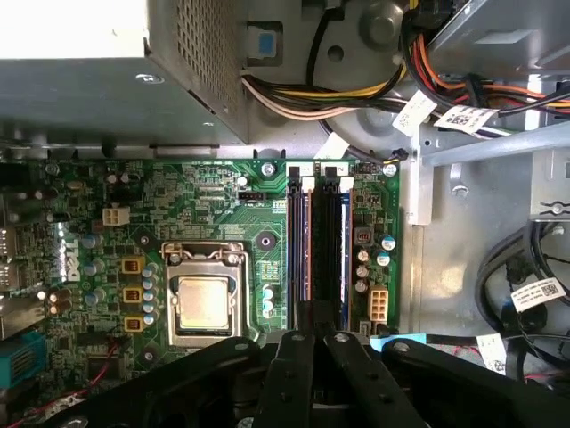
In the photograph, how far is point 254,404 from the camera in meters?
0.108

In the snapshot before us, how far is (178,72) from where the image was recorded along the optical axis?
86 millimetres

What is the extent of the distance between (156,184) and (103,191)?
33 millimetres

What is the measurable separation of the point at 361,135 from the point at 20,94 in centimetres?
17.2

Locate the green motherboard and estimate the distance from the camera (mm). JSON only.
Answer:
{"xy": [197, 205], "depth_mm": 215}

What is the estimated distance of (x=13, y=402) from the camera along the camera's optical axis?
0.693 ft

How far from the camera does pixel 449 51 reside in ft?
0.532

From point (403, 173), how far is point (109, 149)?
0.186 metres

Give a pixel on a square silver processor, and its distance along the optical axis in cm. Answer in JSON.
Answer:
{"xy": [204, 300], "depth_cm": 21.5}

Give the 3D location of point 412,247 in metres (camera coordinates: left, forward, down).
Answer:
(-0.083, 0.228, 0.019)

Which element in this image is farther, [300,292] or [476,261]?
[476,261]

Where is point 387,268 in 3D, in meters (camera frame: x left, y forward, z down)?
(-0.062, 0.215, 0.031)

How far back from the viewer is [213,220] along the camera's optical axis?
215 millimetres

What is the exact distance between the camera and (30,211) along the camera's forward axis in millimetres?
213

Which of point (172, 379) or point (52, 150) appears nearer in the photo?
point (172, 379)

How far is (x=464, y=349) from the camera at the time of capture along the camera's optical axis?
231mm

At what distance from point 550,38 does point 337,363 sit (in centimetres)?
16.2

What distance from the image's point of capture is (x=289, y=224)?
209mm

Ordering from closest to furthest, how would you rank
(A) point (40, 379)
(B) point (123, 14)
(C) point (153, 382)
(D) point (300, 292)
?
(B) point (123, 14) → (C) point (153, 382) → (D) point (300, 292) → (A) point (40, 379)
